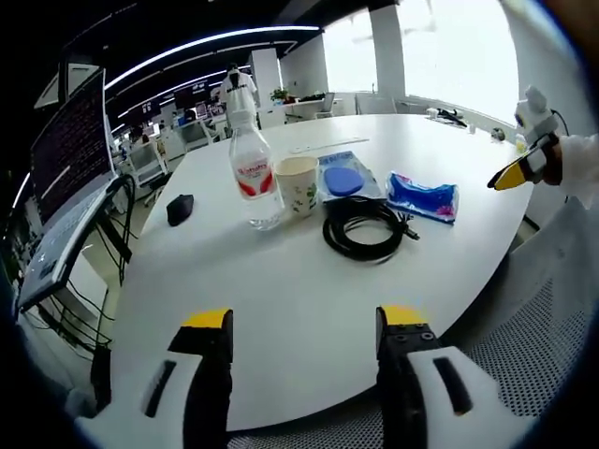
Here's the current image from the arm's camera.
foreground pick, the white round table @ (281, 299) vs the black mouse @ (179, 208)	The white round table.
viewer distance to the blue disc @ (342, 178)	0.39 metres.
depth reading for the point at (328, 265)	0.23 metres.
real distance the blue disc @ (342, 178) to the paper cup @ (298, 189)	0.15 metres.
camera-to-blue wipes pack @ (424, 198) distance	0.30 metres.
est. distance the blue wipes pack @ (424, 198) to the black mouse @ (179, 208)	0.47 metres.
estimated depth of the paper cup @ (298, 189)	0.27 metres.
